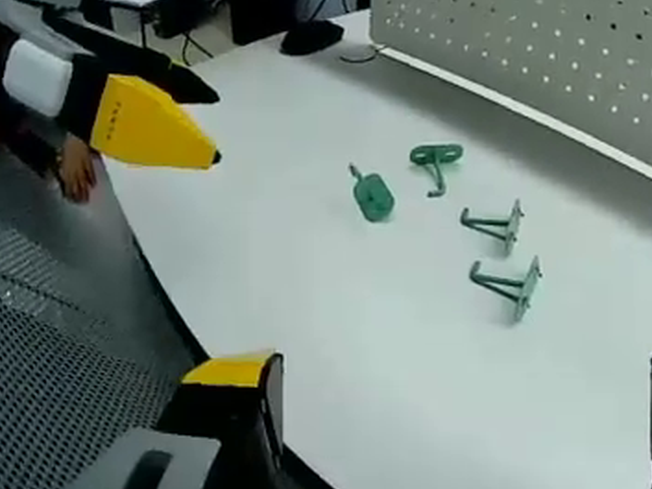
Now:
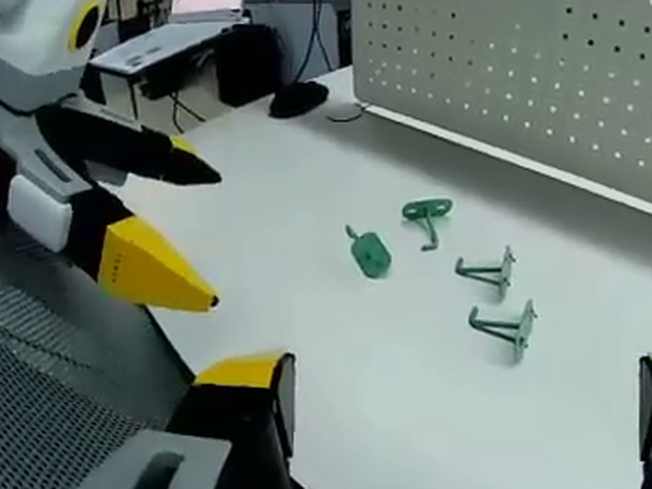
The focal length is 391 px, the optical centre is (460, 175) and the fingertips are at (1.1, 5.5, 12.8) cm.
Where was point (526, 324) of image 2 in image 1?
[530, 283]
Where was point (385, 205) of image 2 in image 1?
[392, 147]
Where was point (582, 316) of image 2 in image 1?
[588, 280]
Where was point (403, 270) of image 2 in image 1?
[406, 216]
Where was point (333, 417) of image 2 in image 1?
[329, 371]
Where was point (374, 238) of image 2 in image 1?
[377, 180]
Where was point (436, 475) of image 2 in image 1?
[427, 438]
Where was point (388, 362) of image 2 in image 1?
[385, 312]
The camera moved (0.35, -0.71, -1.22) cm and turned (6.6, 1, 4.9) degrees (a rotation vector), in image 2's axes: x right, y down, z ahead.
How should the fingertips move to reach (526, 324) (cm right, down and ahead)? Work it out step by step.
Match in image 1: (530, 283)
Lens distortion: too large to triangulate
Depth ≈ 23.8 cm
Right of the camera ≈ 4.2 cm
Down from the camera ≈ 9.7 cm
From the fingertips = (right, down, depth) − fingertips = (4.2, 9.7, 23.8) − (1.1, 5.5, 12.8) = (3.1, 4.2, 11.0) cm
Is that point where the fingertips would close? no
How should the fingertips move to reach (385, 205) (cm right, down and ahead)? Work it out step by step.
Match in image 1: (392, 147)
Lens distortion: small
Corrected for the turn = (392, 147) rotated by (-6.6, -1, -4.9) degrees = (385, 198)
Shift in y = 198 − 205 = -7 px, too small to triangulate
Depth ≈ 36.0 cm
Right of the camera = (x − centre x) × depth ÷ focal length = (385 − 460) × 36.0 ÷ 391 = -6.9 cm
Down from the camera = (y − centre y) × depth ÷ focal length = (205 − 175) × 36.0 ÷ 391 = 2.8 cm
From the fingertips = (right, down, depth) − fingertips = (-6.9, 2.8, 36.0) − (1.1, 5.5, 12.8) = (-8.0, -2.7, 23.2) cm
Is that point where the fingertips would close? no
